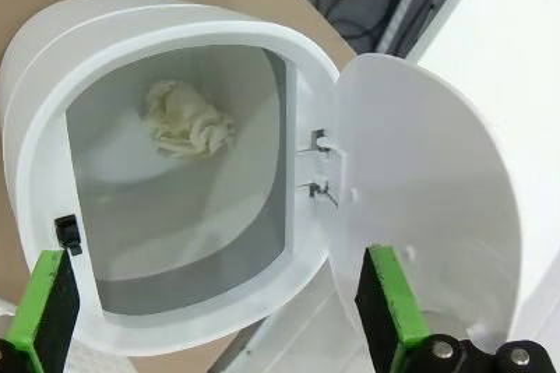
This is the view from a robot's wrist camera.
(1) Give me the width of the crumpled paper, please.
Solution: 0.052 metres
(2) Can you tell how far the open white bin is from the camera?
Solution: 0.147 metres
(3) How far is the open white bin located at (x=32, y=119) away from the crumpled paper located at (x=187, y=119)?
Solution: 0.143 metres
